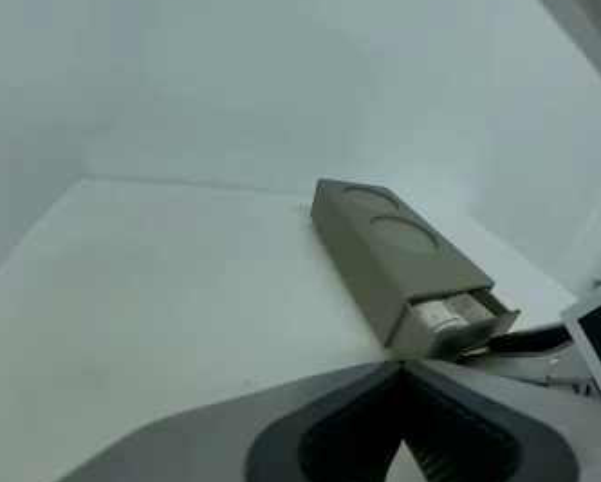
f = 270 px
<question>how far is it the surface at (x=571, y=38) to the surface at (x=222, y=278)
Tell me briefly.</question>
<answer>approx 905 mm</answer>
<question>Which is farther out, the surface at (x=477, y=284) or the surface at (x=571, y=38)? Tell me briefly.</question>
<answer>The surface at (x=571, y=38) is further away.</answer>
<question>depth from camera for the surface at (x=293, y=85)
Tell me briefly.</question>
<answer>I'd estimate 403 mm.</answer>
<question>Depth ordering question: the surface at (x=177, y=161) in front of the surface at (x=594, y=208) relative to the camera? (Y/N)</question>
<answer>Y</answer>
<question>Give me the range from the camera to the surface at (x=432, y=186). Tell me briefly.</question>
<answer>546 mm.</answer>
